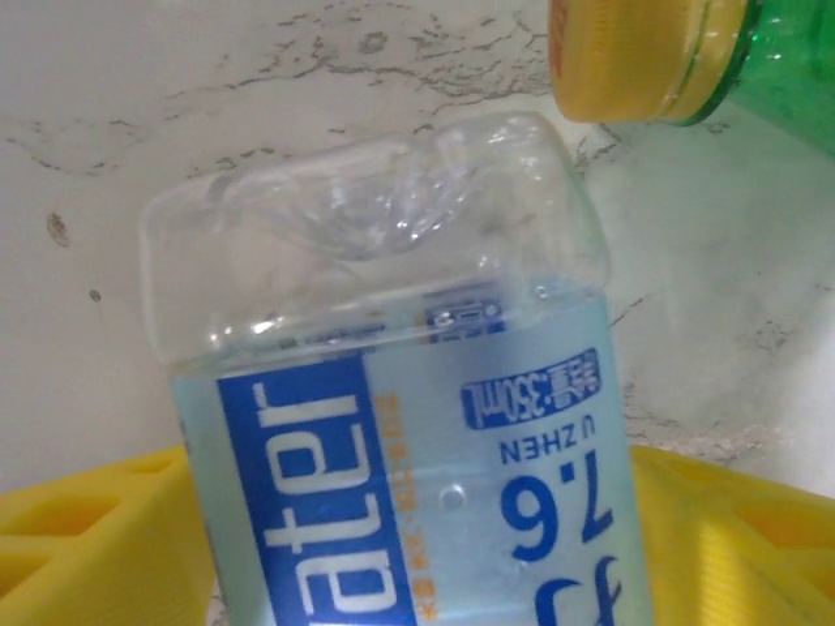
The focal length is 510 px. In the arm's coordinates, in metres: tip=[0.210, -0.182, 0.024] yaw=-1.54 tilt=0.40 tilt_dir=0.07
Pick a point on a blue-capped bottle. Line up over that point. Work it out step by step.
Blue-capped bottle: pixel (384, 270)
Going straight down, the gripper lands at: (420, 469)
Offset right in the picture ≈ -0.009 m
Offset up in the picture ≈ 0.036 m
Picture right, in the arm's axes = (cos(yaw), sin(yaw)) = (cos(-1.54), sin(-1.54)) = (0.031, -1.000)
Picture up, in the arm's axes = (-sin(yaw), cos(yaw)) = (1.000, 0.031)
Move = offset right × picture right + offset up × picture up = -0.009 × (0.031, -1.000) + 0.036 × (1.000, 0.031) = (0.036, 0.010) m
Goal = tip + move = (0.210, -0.182) + (0.036, 0.010) = (0.246, -0.172) m
Distance to move = √(0.036² + 0.010²) = 0.037 m
Lined up already (within 0.02 m)? 0.037 ≥ 0.02, so no
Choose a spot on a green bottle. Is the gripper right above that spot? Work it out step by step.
Green bottle: pixel (630, 59)
Going straight down, the gripper lands at: (420, 469)
Offset right in the picture ≈ 0.025 m
Offset up in the picture ≈ 0.064 m
Picture right, in the arm's axes = (cos(yaw), sin(yaw)) = (cos(-1.54), sin(-1.54)) = (0.031, -1.000)
Picture up, in the arm's axes = (-sin(yaw), cos(yaw)) = (1.000, 0.031)
Move = offset right × picture right + offset up × picture up = 0.025 × (0.031, -1.000) + 0.064 × (1.000, 0.031) = (0.065, -0.023) m
Goal = tip + move = (0.210, -0.182) + (0.065, -0.023) = (0.275, -0.205) m
Distance to move = √(0.065² + (-0.023)²) = 0.069 m
Lined up (within 0.02 m)? 0.069 ≥ 0.02, so no
